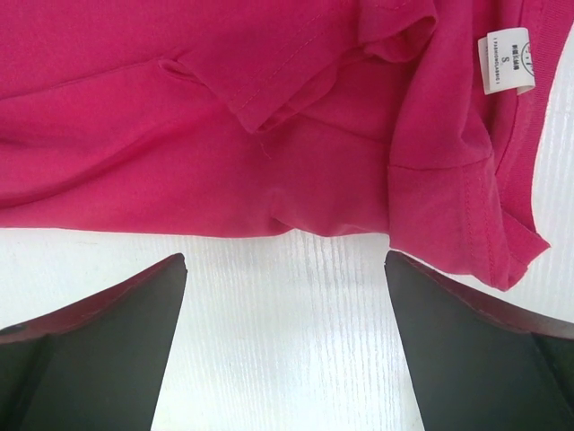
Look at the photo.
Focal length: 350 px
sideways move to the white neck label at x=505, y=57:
Right: 9.9cm
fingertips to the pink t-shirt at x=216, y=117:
10.5cm
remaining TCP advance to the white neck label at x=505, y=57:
7.0cm
